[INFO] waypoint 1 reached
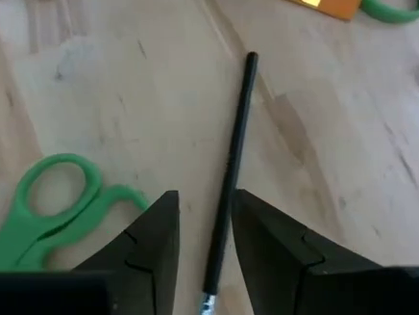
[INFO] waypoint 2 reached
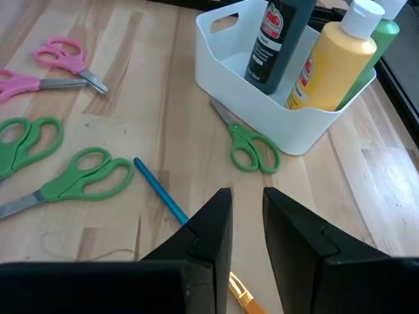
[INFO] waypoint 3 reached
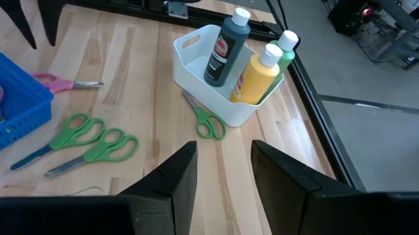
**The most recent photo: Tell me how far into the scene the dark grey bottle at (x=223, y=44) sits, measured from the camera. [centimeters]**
37.8 centimetres.

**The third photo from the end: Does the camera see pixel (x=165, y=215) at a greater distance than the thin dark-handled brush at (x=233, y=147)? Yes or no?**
No.

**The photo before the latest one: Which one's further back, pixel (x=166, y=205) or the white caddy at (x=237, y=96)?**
The white caddy at (x=237, y=96).

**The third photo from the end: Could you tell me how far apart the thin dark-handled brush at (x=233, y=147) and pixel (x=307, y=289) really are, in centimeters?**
8.0 centimetres.

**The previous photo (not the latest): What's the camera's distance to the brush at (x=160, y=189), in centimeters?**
27.1 centimetres.

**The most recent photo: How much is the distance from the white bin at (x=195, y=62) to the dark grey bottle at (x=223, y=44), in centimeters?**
12.3 centimetres.

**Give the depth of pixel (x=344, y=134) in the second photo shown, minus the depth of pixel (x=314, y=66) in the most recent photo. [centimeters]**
-198.4 centimetres.

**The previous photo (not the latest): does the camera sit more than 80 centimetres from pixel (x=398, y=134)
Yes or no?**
No.

